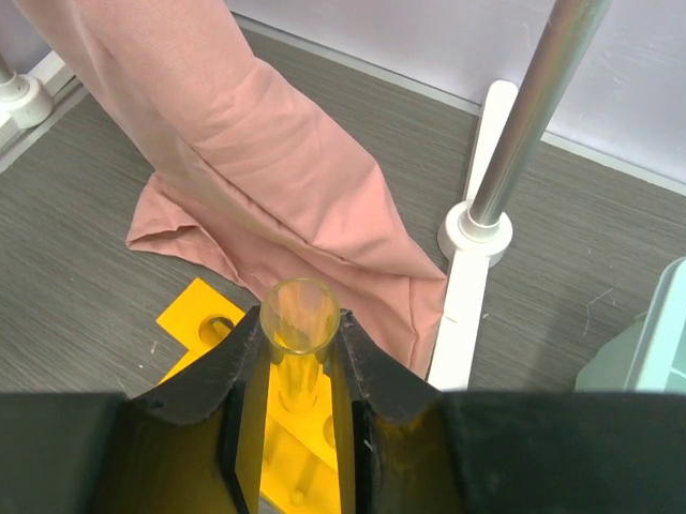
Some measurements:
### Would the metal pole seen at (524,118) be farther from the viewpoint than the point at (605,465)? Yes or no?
Yes.

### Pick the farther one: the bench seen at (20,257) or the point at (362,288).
The bench seen at (20,257).

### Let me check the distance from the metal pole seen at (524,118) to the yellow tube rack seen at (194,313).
23.3 cm.

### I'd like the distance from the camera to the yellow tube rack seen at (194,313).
28.2 cm.

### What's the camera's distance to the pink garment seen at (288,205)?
22.7 cm.

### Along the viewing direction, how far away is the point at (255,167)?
20.1 cm.

